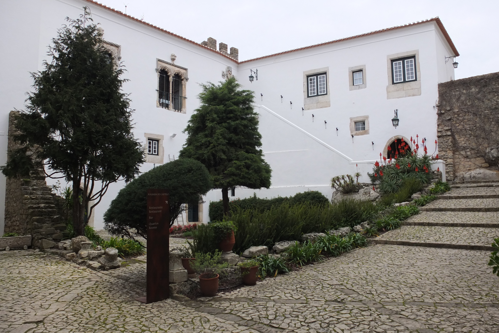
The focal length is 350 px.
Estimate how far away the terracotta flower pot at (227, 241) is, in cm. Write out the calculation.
Edge pixels: (233, 232), (220, 249)
Physical span ≈ 33.9 cm
Apparent span = √((233 - 220)² + (249 - 232)²) = 21 px
Distance = focal length · physical span / apparent span = 350 · 33.9 / 21 = 565.0 cm
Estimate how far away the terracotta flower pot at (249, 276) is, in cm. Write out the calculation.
Edge pixels: (249, 267), (249, 285)
Physical span ≈ 27.0 cm
Apparent span = 285 - 267 = 18 px
Distance = focal length · physical span / apparent span = 350 · 27.0 / 18 = 525.0 cm
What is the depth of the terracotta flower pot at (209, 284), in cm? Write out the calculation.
Edge pixels: (209, 273), (209, 296)
Physical span ≈ 31.4 cm
Apparent span = 296 - 273 = 23 px
Distance = focal length · physical span / apparent span = 350 · 31.4 / 23 = 477.8 cm
